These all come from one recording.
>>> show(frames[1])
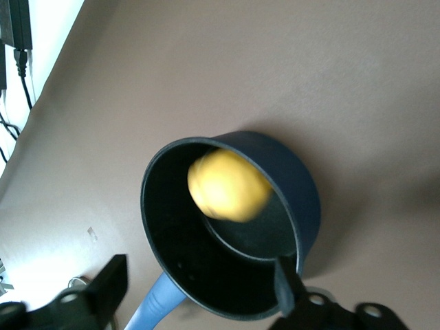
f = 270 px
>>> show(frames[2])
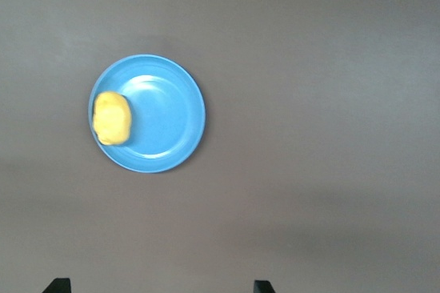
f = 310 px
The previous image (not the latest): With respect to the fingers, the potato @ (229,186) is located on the right.
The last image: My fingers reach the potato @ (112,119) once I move 10.7 centimeters to the left, 10.8 centimeters up and 36.2 centimeters forward.
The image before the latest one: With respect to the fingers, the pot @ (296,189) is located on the right.
